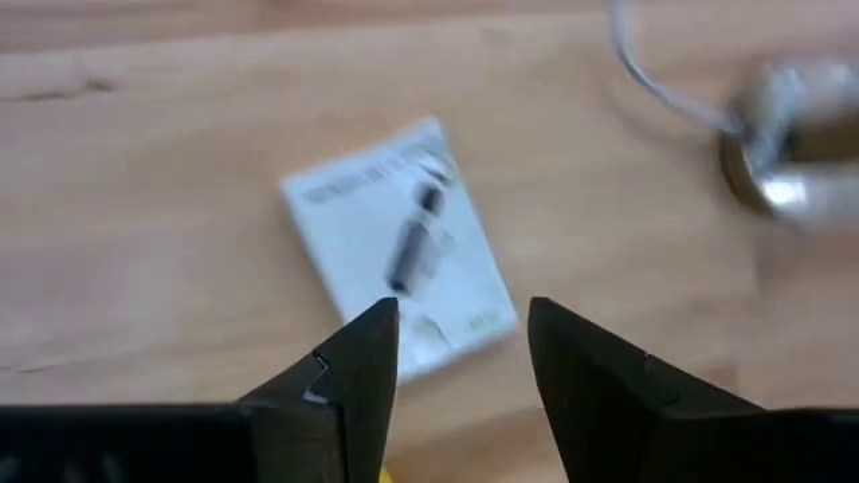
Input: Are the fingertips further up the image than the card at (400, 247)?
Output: No.
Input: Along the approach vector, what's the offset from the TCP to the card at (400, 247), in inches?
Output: About 4.4 in.
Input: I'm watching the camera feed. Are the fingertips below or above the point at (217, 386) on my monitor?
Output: Above.
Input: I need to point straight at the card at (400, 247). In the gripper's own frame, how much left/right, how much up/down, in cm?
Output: Left: 2.7 cm and down: 2.2 cm.
